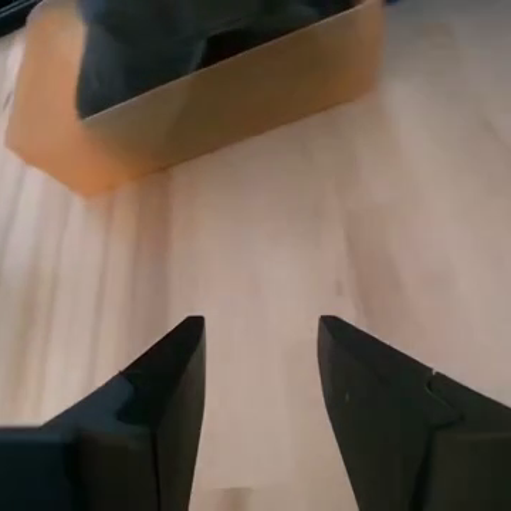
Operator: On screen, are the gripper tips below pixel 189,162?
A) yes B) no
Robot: A
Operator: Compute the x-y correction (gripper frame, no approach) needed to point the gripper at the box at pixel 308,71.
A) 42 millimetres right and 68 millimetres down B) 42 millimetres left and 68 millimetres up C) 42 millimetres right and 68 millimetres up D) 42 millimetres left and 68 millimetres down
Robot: C
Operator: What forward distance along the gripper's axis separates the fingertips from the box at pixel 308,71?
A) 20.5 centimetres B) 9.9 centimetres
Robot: A
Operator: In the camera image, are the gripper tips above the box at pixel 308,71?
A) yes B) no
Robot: B
